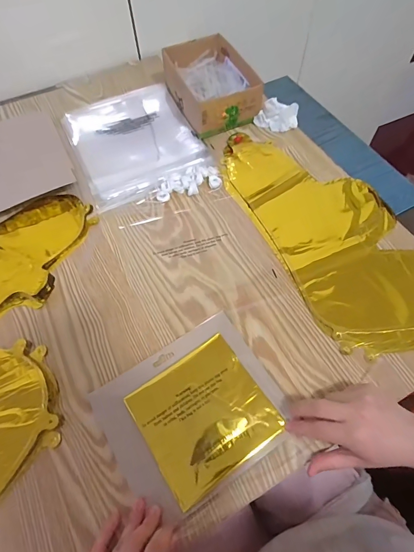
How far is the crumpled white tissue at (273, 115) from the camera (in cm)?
60.8
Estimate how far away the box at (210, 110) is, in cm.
62.2
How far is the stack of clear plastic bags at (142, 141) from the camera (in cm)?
60.1
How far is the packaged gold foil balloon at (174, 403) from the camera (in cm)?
38.8
